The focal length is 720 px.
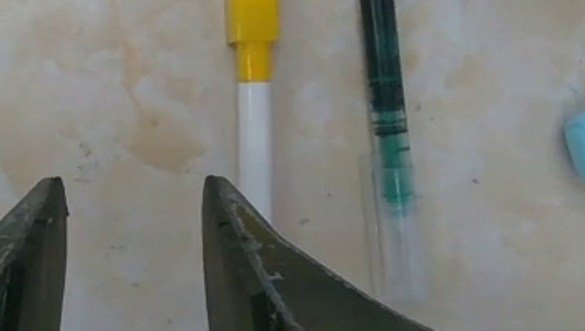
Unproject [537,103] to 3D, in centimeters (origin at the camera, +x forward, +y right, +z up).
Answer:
(23.5, 7.2, 1.9)

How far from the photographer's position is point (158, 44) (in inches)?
7.81

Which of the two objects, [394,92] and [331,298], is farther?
[394,92]

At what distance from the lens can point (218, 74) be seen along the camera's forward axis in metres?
0.204

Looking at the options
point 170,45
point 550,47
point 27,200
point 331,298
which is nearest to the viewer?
point 331,298

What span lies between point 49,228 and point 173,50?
9.2 cm

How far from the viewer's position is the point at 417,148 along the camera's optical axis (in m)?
0.225

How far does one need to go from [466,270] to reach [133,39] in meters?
0.121

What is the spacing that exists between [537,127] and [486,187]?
2.4 centimetres

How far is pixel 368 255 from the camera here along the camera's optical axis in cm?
22.3

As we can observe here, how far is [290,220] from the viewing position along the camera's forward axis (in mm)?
215

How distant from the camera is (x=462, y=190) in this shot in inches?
9.06

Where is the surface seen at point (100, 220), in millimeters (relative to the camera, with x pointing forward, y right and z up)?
(198, -54, -15)

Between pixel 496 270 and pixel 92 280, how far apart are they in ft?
0.399

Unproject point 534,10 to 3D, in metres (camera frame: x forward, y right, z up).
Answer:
(0.232, 0.072, 0.047)

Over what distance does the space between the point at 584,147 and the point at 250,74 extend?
0.327 feet

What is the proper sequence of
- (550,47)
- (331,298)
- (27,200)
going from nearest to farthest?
1. (331,298)
2. (27,200)
3. (550,47)

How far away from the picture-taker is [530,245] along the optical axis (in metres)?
0.238

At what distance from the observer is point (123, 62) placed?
19.6 centimetres

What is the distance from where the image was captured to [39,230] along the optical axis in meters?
0.109

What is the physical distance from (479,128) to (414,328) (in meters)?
0.152

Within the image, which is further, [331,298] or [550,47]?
[550,47]
